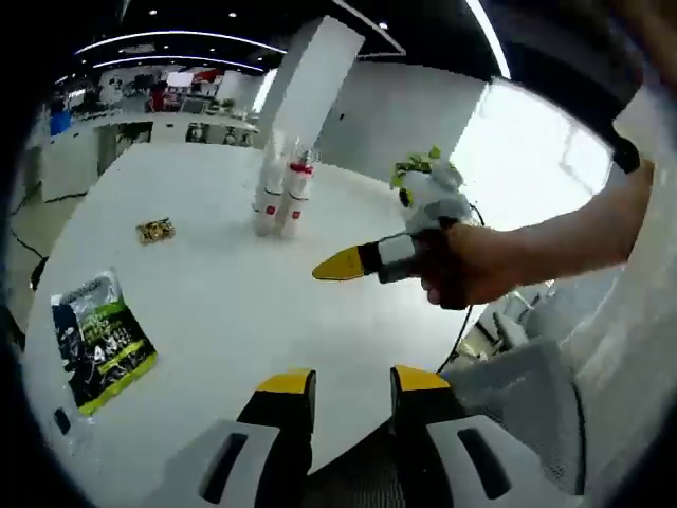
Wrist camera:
how far between the point at (184, 159) and the point at (177, 387)
(Unit: mm) Roughly is fine. Tell me briefly.
=> Around 684 millimeters, point to point.
Could you estimate how far the point at (439, 124) is from the camera (mm)? Roughly is fine. Tell me briefly.
=> Looks like 2135 millimeters.
From the viewpoint of this shot, is the round white table at (212, 296) under 320 millimeters away?
=> Yep.
Can you estimate how far the point at (281, 153) is from the round white table at (212, 296) (mm)? Roughly is fine. Tell me briefly.
=> Straight line: 249 millimeters.
Tell me the distance from the camera to the point at (179, 224). (Unit: mm) Roughly is fine. Tell me briefly.
=> Roughly 285 millimeters from the viewpoint.
Calculate the distance from the point at (308, 331) to the point at (494, 164). (Unit: mm) Roughly is fine. Tell me briefly.
=> Roughly 2597 millimeters in a straight line.
Along the viewing direction, how far away is the point at (184, 159) (mm)? Roughly is fine. Tell me briefly.
=> 498 millimeters, roughly.
How much distance separates the camera from the point at (177, 387) (mm)? Roughly is fine. Answer in a sentence.
=> It's roughly 128 millimeters from the lens.
